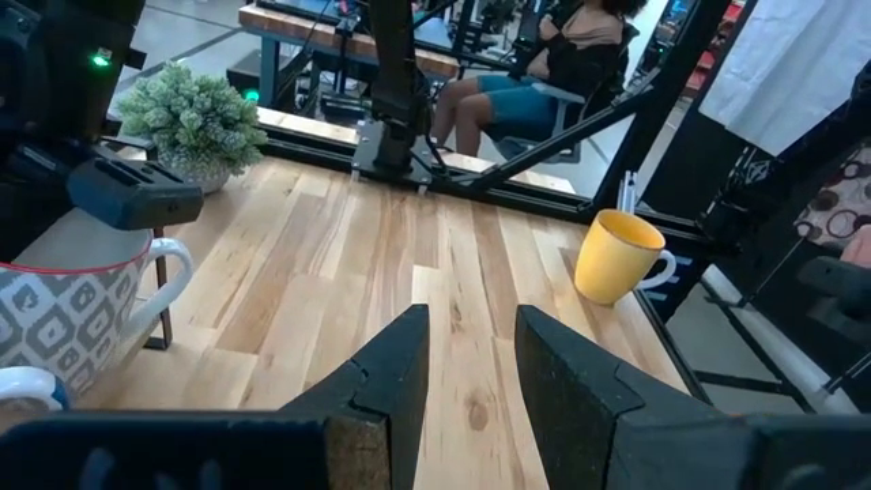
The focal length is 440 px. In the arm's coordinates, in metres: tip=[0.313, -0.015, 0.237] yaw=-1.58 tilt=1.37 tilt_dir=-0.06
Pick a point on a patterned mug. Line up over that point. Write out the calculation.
Patterned mug: pixel (71, 279)
Going straight down, the gripper lands: below the picture
Offset right in the picture: about -0.177 m
Offset up in the picture: about 0.095 m
Picture right, in the arm's axes = (cos(yaw), sin(yaw)) = (cos(-1.58), sin(-1.58)) = (-0.009, -1.000)
Picture up, in the arm's axes = (-sin(yaw), cos(yaw)) = (1.000, -0.009)
Move = offset right * picture right + offset up * picture up = -0.177 * (-0.009, -1.000) + 0.095 * (1.000, -0.009) = (0.097, 0.176) m
Goal = tip + move = (0.313, -0.015) + (0.097, 0.176) = (0.410, 0.161) m
Length of the move = sqrt(0.097^2 + 0.176^2) = 0.201 m
Already lined up (within 0.02 m)? 0.201 >= 0.02, so no
